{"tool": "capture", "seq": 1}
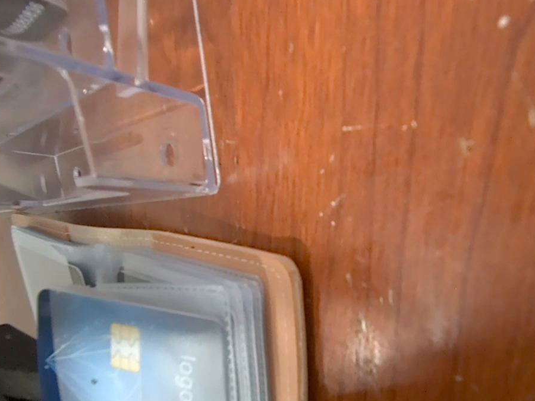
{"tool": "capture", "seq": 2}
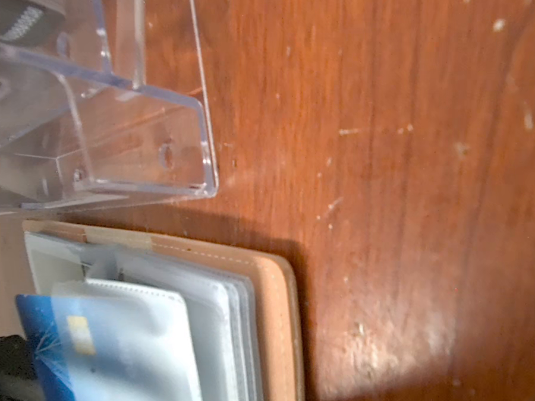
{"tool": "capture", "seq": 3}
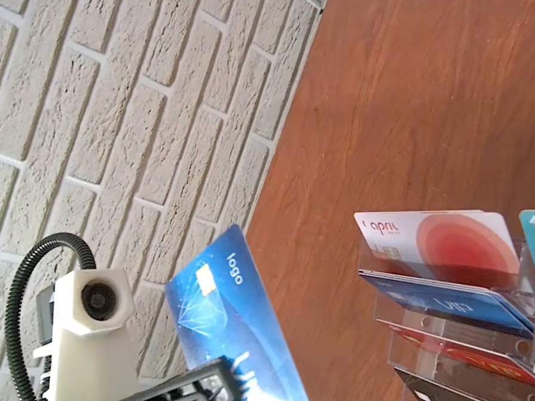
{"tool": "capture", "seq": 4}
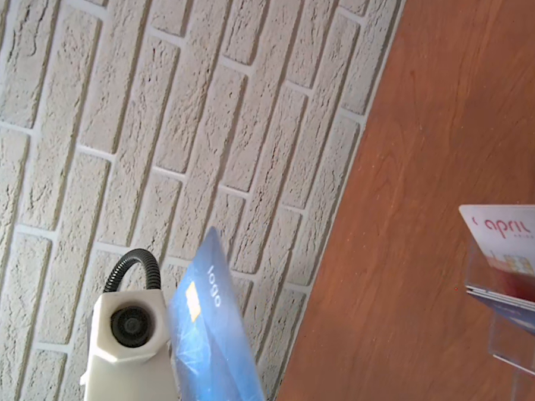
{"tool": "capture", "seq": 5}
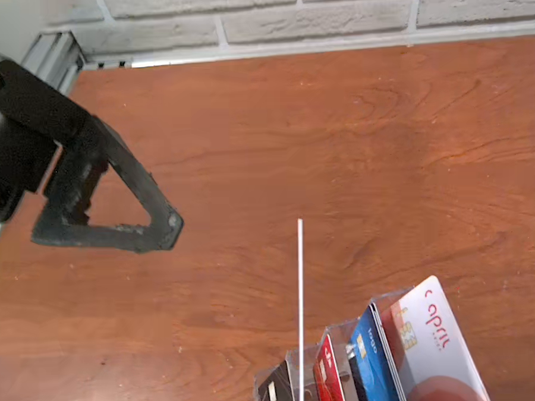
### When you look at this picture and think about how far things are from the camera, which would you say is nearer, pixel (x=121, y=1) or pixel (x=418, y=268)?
pixel (x=418, y=268)

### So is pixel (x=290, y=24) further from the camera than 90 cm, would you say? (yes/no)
No.

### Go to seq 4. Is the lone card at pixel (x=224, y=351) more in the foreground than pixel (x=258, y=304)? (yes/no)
Yes.

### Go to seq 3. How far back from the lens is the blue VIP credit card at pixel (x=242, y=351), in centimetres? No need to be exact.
15

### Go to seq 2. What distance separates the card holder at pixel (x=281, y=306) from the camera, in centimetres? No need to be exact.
9

